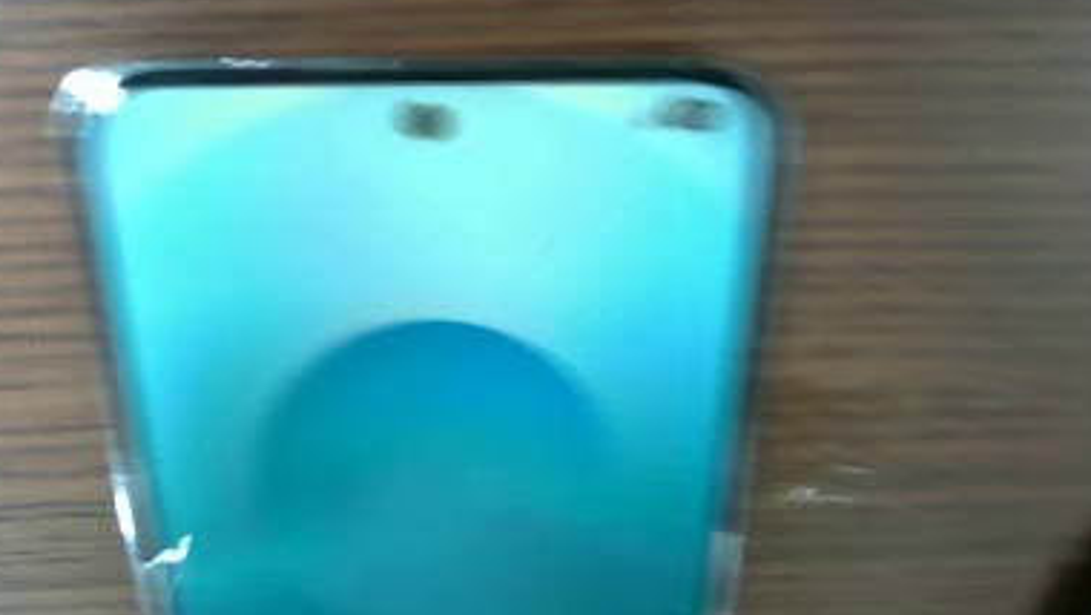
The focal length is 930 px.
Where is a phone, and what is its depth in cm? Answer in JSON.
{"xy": [432, 251], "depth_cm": 9.8}
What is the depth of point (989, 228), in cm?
10.9
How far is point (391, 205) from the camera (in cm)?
9.6
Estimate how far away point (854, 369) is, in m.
0.116
